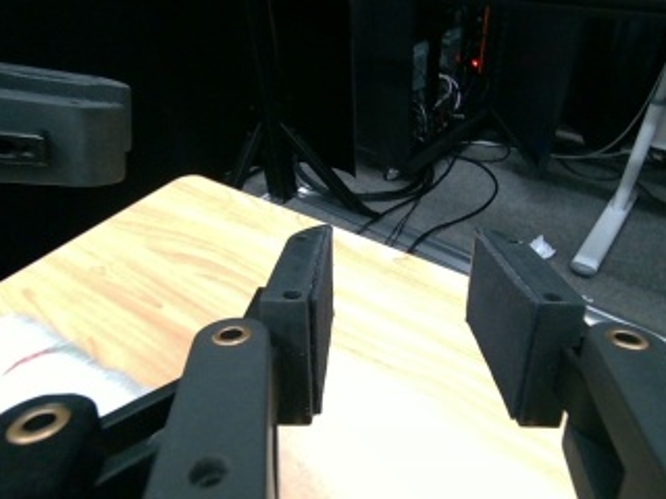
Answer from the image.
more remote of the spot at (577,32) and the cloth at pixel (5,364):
The spot at (577,32).
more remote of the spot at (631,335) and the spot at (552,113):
The spot at (552,113).
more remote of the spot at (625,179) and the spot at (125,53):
The spot at (625,179).
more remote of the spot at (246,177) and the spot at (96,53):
The spot at (246,177).
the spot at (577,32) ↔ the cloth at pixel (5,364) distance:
140 cm.
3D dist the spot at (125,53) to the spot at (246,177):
53 cm.
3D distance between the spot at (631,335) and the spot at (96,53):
129 cm.
